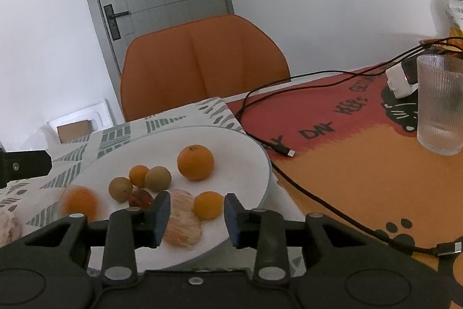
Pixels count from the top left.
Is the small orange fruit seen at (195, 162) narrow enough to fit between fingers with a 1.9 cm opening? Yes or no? no
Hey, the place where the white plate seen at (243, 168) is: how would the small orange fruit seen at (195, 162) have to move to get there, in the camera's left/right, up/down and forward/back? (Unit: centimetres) 4.5 right, 0.4 down and 2.3 back
